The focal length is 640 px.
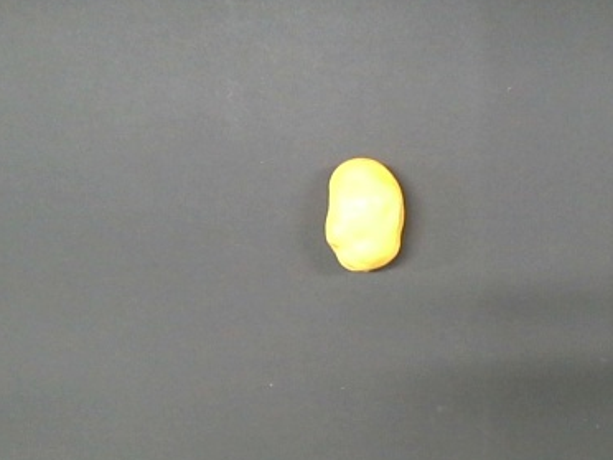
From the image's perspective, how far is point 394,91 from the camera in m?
0.551

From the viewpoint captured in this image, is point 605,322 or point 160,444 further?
point 160,444

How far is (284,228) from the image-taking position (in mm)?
583

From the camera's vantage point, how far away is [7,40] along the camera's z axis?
1.969 ft

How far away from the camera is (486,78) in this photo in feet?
1.761

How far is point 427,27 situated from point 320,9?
0.091 meters

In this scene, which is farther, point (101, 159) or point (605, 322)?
point (101, 159)

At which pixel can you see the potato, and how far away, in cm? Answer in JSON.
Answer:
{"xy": [363, 213], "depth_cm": 52.0}

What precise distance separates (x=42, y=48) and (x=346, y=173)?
0.953 feet

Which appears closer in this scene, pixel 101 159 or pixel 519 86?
pixel 519 86

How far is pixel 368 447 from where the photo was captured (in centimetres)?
59.6

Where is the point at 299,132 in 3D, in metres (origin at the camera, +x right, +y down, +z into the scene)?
(-0.005, -0.084, 0.570)

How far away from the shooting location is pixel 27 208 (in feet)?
2.028

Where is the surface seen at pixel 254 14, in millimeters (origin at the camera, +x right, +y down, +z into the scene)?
(-42, -181, 562)

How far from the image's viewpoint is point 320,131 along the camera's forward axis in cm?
56.6

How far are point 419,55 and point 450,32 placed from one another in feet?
0.105

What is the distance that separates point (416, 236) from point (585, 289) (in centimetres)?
15.9

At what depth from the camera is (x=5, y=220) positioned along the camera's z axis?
0.623 meters
